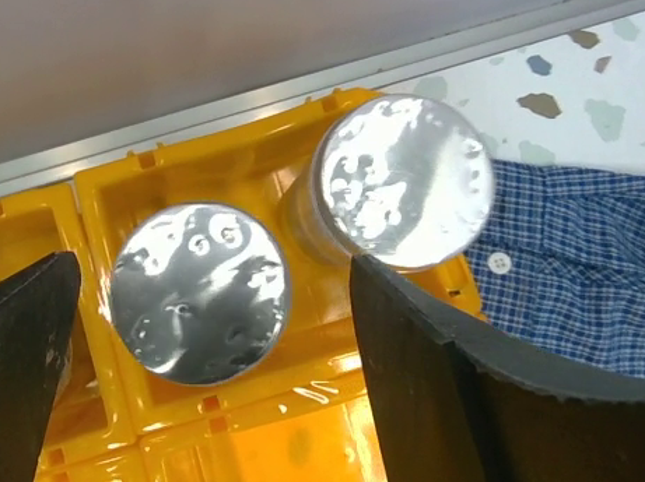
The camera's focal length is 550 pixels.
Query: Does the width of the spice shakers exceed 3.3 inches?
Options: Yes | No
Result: No
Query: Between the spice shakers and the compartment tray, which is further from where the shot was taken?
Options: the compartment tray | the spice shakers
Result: the compartment tray
